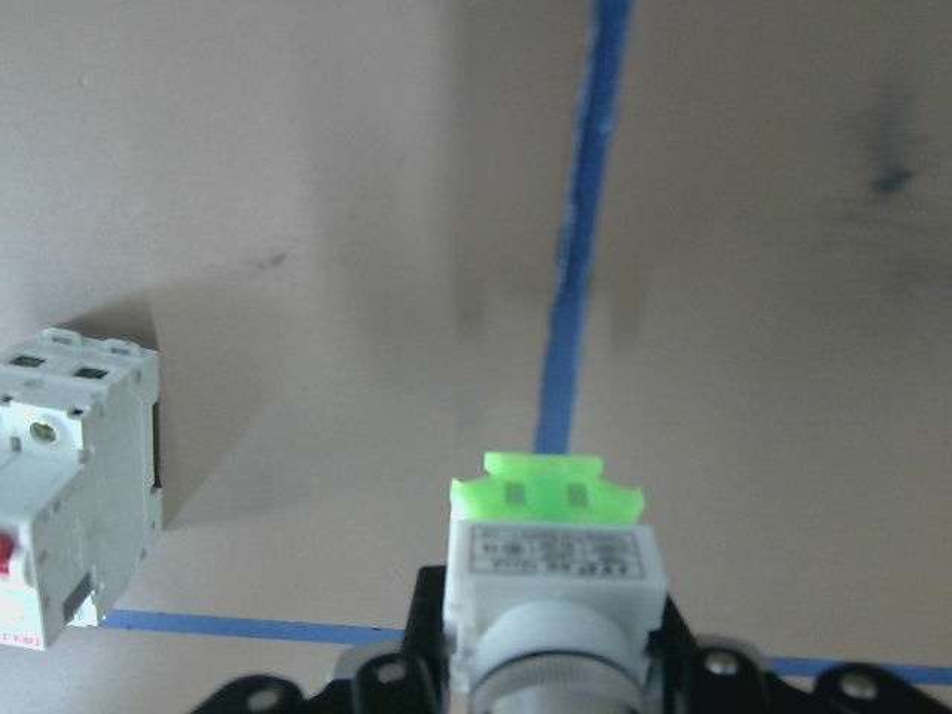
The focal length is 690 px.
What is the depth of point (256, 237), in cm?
19.3
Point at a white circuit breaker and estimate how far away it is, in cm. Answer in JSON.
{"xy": [66, 478], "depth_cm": 17.4}
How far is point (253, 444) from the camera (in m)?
0.23
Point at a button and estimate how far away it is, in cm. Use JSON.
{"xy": [555, 573], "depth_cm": 12.1}
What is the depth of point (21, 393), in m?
0.18
